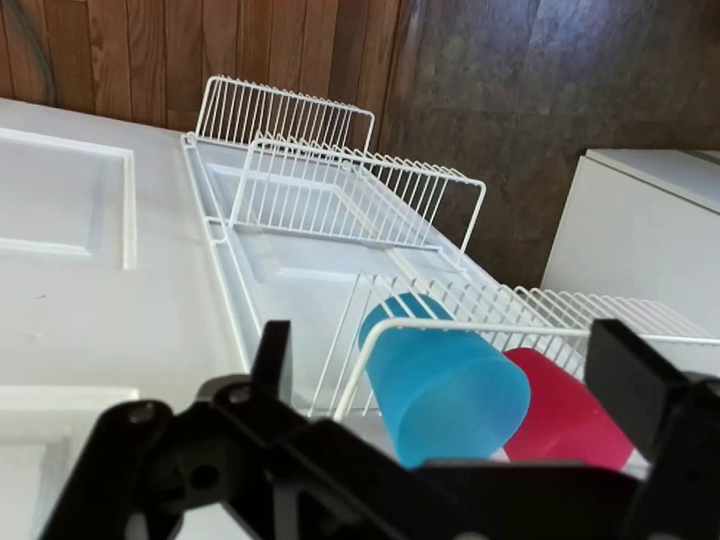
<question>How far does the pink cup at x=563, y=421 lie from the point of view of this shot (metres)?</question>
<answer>It's about 0.323 m away.</answer>
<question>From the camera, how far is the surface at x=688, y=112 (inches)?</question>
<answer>It's about 51.5 in away.</answer>
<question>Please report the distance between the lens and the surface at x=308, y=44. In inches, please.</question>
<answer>Around 38.2 in.</answer>
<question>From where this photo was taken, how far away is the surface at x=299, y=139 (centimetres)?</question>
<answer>Close to 102.9 cm.</answer>
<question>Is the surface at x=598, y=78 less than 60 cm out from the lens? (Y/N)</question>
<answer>N</answer>
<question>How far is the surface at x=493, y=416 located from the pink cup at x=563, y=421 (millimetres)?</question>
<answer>Roughly 59 mm in a straight line.</answer>
